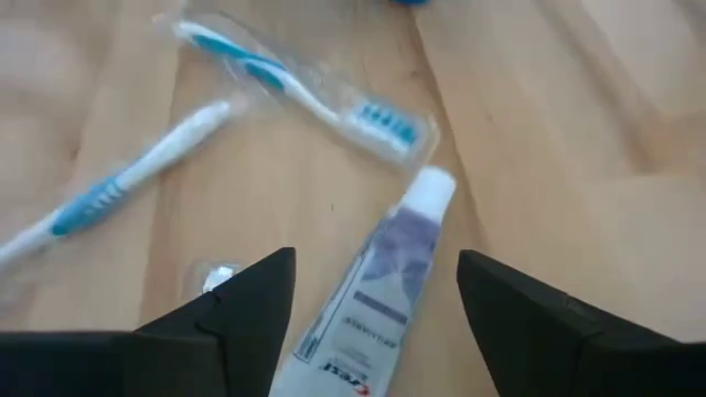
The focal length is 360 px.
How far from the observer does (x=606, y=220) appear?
13.9 cm

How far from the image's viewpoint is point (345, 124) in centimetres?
16.6

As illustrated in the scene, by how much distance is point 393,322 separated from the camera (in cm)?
11.9

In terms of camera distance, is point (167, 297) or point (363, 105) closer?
point (167, 297)

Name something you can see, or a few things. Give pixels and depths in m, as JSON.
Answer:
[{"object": "white tube", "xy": [375, 298], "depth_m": 0.120}]

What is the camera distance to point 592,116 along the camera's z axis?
162mm

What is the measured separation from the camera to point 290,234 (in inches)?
5.79

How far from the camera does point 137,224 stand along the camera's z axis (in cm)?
15.5

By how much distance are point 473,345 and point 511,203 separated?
5.8 centimetres

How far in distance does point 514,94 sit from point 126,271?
0.622ft

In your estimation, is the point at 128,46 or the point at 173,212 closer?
the point at 173,212

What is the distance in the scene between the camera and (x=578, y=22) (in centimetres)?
19.0

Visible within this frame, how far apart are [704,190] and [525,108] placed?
0.075 metres

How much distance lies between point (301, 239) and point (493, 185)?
83 mm

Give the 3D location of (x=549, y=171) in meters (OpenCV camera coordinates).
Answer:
(0.084, -0.012, 0.151)

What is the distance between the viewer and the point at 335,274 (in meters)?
0.138

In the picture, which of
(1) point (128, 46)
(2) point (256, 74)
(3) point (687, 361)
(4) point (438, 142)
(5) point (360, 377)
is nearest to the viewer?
(3) point (687, 361)

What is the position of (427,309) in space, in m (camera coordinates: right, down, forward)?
(0.028, 0.039, 0.129)
